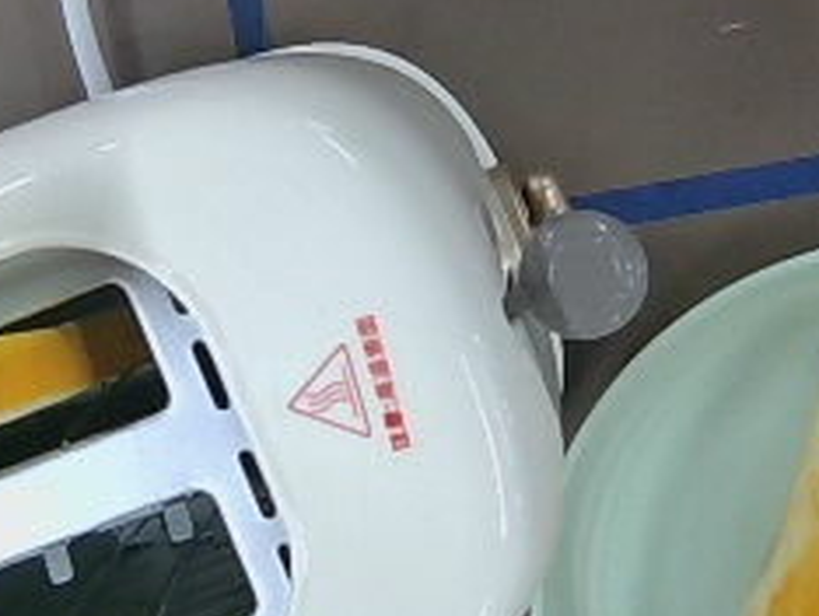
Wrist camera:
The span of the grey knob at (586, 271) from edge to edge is 2.4 cm.
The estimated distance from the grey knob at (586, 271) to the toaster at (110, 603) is 12.2 cm.
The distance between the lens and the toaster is 34.1 cm.
